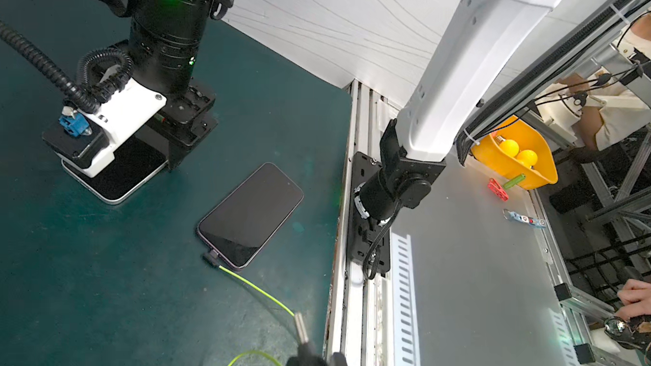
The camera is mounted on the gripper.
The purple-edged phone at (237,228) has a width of 2.8 inches.
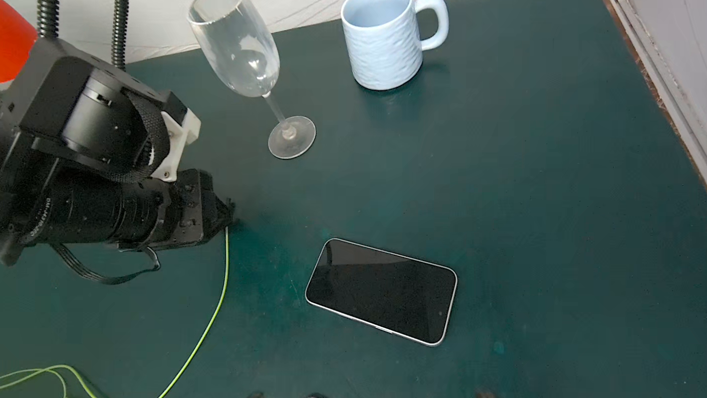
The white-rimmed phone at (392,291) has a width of 2.8 inches.
